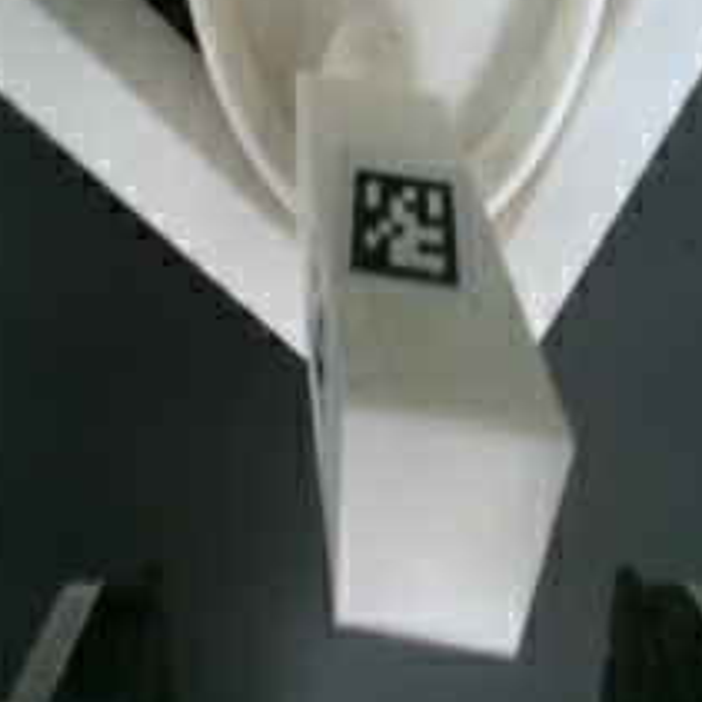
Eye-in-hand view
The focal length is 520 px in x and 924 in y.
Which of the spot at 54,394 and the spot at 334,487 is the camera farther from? the spot at 54,394
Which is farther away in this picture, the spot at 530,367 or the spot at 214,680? the spot at 214,680
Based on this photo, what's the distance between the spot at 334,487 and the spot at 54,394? 181 mm
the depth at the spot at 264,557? 253 mm
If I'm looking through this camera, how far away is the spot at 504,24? 151 mm
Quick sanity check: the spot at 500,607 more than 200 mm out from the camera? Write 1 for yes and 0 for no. 0
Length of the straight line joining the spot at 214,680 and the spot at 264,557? 67 mm
